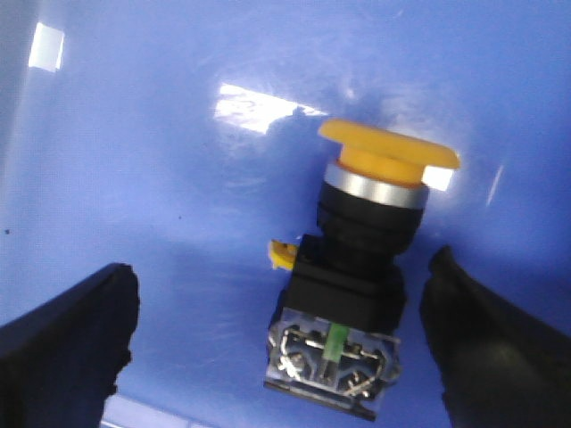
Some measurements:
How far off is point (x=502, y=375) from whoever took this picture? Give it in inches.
3.2in

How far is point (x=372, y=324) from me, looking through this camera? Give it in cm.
11.7cm

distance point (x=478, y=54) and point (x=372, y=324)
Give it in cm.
8.7cm

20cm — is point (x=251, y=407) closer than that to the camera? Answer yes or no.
Yes

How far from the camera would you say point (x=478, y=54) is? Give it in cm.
13.5cm

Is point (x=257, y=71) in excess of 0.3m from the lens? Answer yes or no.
No

